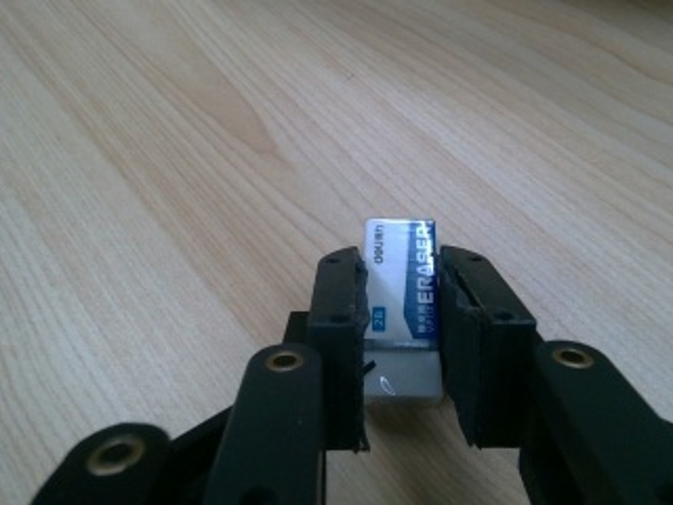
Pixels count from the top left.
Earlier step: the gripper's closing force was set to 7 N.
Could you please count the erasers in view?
There is one eraser.
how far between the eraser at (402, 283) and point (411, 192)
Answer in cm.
about 4.7 cm
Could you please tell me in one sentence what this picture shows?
A black two-fingered gripper is holding a small blue and white eraser over a light wood-grain surface.
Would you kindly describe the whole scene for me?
Two black gripper fingers reach in from the bottom of the view, with a small wrapped eraser between them. The eraser has a white and blue label with printed lettering. Behind it is a pale surface with a wood-grain pattern, and most of it is empty.
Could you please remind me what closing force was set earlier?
It was 7 N.
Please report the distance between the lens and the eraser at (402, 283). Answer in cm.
about 8.8 cm
